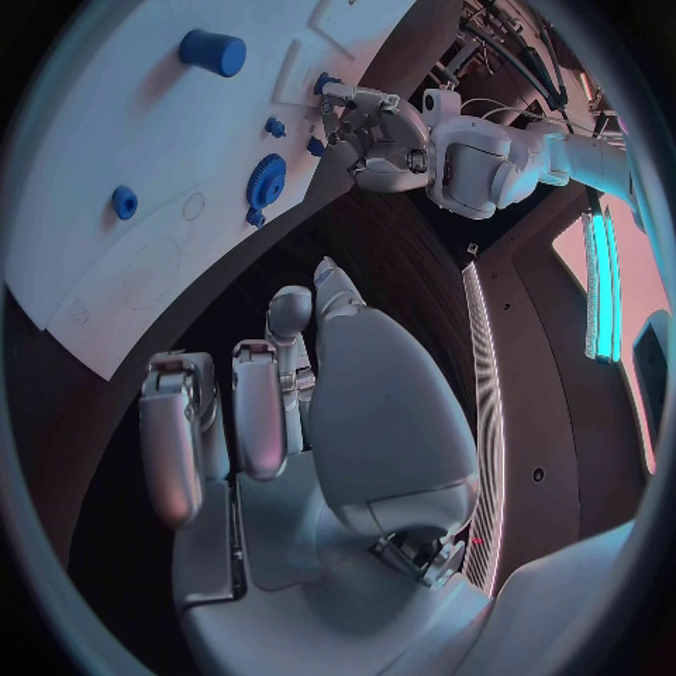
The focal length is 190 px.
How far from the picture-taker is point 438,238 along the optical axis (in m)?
2.186

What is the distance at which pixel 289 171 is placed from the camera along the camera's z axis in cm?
23.4

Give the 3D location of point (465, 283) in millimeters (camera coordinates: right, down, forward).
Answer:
(1811, -592, 2183)

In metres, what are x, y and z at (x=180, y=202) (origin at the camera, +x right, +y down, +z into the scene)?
(-0.124, -0.089, 0.110)

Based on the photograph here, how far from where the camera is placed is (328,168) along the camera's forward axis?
0.356m

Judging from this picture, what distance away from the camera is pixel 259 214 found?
0.218 meters

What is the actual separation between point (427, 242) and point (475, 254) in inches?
42.18

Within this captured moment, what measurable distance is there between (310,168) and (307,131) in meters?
0.089

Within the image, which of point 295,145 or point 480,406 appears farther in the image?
point 480,406

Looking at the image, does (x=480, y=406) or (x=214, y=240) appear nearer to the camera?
(x=214, y=240)

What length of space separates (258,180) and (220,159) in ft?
0.190

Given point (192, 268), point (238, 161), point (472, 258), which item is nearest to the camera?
point (238, 161)

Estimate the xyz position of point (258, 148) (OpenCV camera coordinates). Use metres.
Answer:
(-0.077, -0.157, 0.150)

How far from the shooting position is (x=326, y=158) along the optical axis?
1.012 feet

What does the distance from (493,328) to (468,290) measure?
2.167 feet

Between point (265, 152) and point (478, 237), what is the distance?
3.042m

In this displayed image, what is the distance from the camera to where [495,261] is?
6.455 ft

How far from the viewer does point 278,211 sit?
0.293 meters

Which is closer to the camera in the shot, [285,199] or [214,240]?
[214,240]

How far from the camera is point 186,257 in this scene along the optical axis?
0.157m

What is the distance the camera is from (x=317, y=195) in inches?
16.48

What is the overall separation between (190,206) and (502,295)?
8.545ft

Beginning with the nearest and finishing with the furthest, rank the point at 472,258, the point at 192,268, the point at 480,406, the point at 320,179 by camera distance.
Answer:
the point at 192,268 → the point at 320,179 → the point at 480,406 → the point at 472,258
